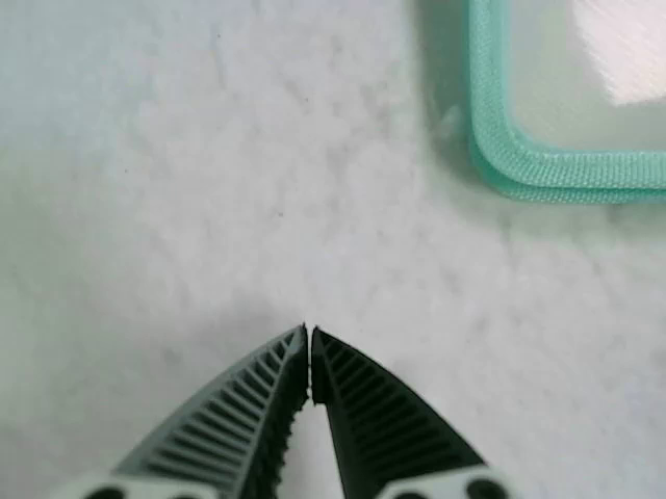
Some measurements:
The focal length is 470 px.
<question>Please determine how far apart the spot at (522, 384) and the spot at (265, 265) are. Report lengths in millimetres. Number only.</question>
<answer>85</answer>
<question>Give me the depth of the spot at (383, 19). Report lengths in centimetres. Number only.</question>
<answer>16.2</answer>
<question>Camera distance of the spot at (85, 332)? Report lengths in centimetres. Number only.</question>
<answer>15.3</answer>
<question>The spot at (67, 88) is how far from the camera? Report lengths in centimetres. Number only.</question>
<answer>16.9</answer>
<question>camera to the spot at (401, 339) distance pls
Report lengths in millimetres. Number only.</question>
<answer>142</answer>
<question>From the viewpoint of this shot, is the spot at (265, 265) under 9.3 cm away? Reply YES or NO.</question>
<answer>NO</answer>
